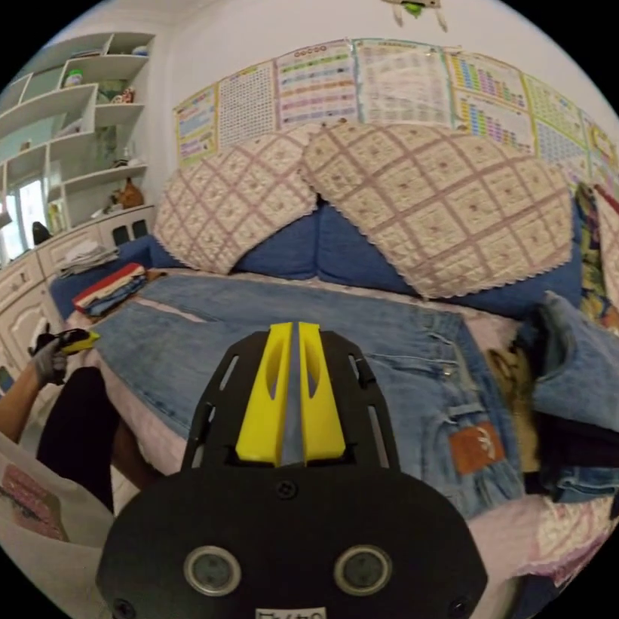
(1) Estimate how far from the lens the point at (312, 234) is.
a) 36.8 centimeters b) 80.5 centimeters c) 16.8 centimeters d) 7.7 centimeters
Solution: b) 80.5 centimeters
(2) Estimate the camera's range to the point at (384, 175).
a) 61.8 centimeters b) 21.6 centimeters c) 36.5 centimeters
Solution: a) 61.8 centimeters
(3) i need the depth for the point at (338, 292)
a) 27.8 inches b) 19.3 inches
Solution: a) 27.8 inches
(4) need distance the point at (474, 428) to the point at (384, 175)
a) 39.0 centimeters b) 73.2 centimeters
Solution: b) 73.2 centimeters
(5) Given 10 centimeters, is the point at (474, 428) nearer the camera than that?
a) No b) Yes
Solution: a) No
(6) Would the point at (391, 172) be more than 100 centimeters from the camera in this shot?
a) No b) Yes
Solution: a) No
